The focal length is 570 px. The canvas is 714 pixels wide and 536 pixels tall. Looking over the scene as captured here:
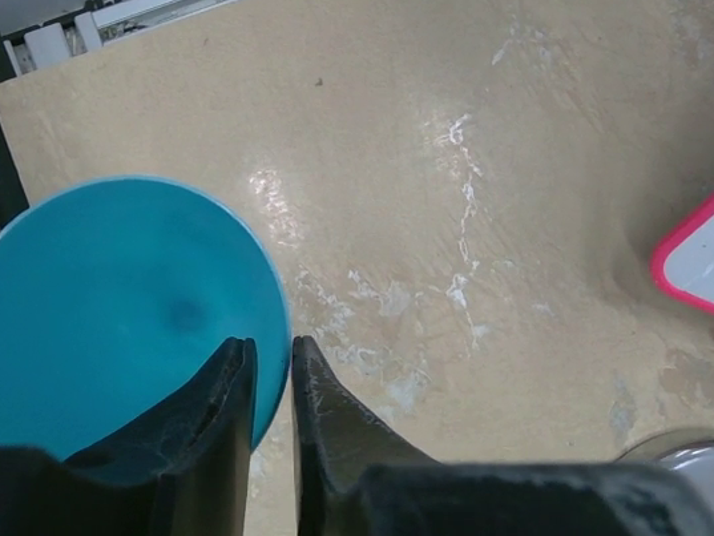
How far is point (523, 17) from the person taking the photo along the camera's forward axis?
32.4 cm

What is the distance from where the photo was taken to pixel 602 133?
32.9cm

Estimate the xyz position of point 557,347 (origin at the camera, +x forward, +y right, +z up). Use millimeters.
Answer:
(323, 108, -43)

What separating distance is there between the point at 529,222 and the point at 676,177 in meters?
0.089

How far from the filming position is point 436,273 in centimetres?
31.4

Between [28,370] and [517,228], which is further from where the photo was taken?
[517,228]

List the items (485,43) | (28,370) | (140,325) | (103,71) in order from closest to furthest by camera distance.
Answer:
(28,370), (140,325), (103,71), (485,43)

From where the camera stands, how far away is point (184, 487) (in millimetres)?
60

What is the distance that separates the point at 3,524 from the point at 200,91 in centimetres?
29.6

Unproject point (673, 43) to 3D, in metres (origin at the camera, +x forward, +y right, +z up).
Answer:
(0.337, 0.178, 0.128)

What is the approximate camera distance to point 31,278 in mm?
148

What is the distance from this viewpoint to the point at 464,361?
315mm

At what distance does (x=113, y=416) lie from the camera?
0.573 feet

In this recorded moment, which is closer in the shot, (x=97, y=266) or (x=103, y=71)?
(x=97, y=266)

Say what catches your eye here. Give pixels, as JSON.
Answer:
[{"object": "blue wine glass", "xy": [103, 315]}]

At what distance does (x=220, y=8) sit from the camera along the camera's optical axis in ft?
0.982

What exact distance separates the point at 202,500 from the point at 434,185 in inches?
10.31

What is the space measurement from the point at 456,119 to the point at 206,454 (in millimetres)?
275
